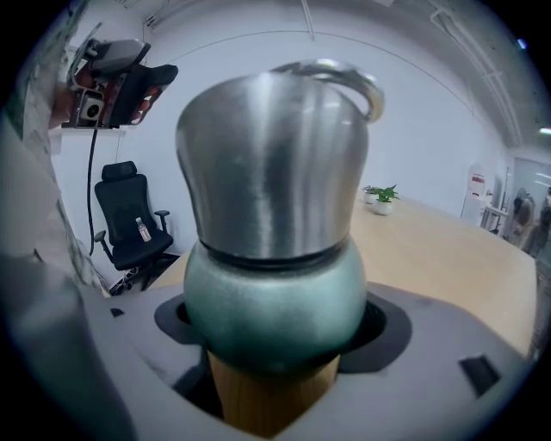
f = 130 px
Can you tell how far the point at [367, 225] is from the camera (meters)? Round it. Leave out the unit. 0.29
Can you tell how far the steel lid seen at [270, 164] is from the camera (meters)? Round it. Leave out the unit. 0.05
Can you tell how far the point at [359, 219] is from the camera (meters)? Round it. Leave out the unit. 0.33
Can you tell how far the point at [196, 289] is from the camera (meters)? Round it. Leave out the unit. 0.06
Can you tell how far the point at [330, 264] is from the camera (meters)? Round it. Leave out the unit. 0.06
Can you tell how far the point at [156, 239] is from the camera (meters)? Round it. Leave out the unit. 0.88
